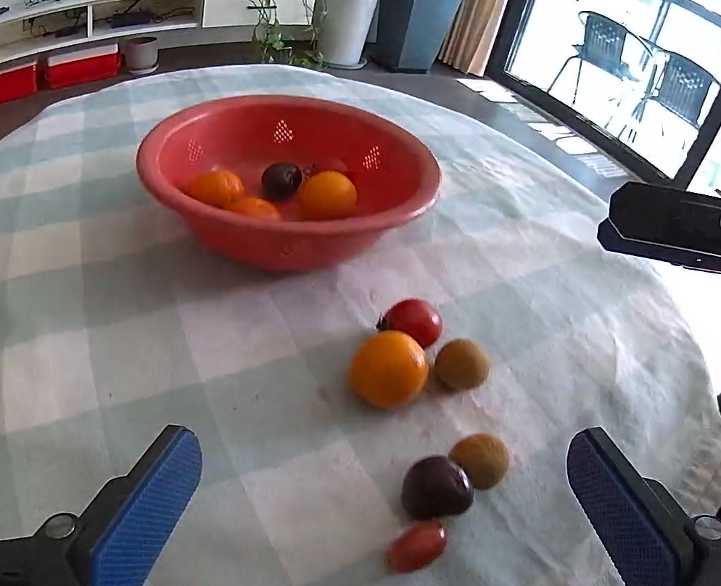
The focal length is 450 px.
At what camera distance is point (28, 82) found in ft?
4.62

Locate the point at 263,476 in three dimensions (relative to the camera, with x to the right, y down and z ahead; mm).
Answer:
(-43, 79, 180)

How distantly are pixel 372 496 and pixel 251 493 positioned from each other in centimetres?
5.3

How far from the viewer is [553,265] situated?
33.5 centimetres

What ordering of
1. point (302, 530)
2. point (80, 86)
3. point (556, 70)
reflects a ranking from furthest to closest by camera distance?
point (556, 70) → point (80, 86) → point (302, 530)

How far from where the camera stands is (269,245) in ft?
0.76

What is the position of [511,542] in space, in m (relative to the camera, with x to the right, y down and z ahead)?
(0.067, 0.113, 0.173)

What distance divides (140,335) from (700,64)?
261.9 cm

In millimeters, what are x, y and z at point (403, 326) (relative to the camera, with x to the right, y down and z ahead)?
(22, 17, 229)

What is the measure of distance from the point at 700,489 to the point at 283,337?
26.4 centimetres

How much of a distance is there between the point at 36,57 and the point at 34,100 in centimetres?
20.3

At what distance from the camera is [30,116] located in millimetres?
1328

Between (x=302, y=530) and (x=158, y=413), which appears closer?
(x=302, y=530)

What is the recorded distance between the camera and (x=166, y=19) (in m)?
1.60

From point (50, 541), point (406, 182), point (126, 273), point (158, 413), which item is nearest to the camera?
point (50, 541)

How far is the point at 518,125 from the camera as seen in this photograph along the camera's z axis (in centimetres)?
197.7

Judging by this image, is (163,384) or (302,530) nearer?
(302,530)

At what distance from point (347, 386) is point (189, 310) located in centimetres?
9.8

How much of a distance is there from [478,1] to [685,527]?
9.109 ft

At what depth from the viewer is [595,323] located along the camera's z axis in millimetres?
294

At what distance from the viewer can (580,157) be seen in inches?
73.86

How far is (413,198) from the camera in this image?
253 mm

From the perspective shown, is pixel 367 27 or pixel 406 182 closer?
pixel 406 182
